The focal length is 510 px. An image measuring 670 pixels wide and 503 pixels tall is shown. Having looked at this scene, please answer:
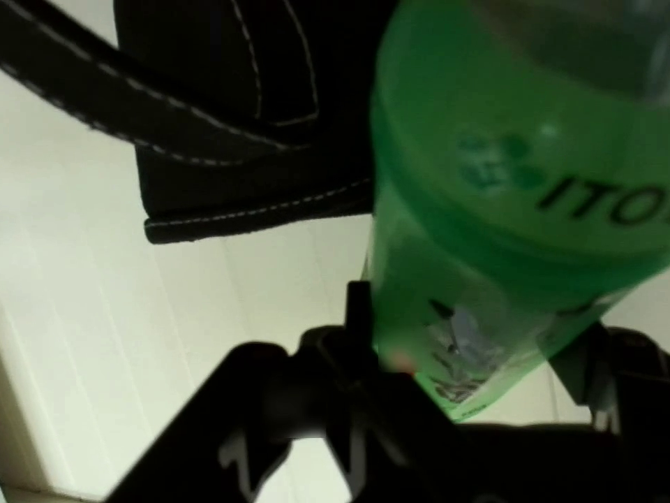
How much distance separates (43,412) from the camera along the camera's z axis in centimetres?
63.2

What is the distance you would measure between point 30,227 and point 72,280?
0.225 ft

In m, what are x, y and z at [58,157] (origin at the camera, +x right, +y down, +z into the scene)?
(-0.258, -0.088, 0.494)

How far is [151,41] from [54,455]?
61.1 cm

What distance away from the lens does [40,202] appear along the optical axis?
52.2cm

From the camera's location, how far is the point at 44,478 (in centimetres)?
67.8

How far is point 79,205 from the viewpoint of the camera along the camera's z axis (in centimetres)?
50.3

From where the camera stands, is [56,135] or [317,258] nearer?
[317,258]

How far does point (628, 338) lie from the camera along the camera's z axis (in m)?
0.120

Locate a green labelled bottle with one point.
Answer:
(537, 188)

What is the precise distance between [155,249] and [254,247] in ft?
0.351

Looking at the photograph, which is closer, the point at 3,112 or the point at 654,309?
the point at 654,309

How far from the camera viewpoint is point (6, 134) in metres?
0.510

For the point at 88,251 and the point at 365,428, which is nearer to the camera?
the point at 365,428

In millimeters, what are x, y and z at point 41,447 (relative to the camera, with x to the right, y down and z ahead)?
(-366, 245, 658)

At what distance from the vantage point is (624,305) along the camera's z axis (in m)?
0.315

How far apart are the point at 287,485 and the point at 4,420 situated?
0.409 m

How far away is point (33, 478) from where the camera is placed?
2.254 ft
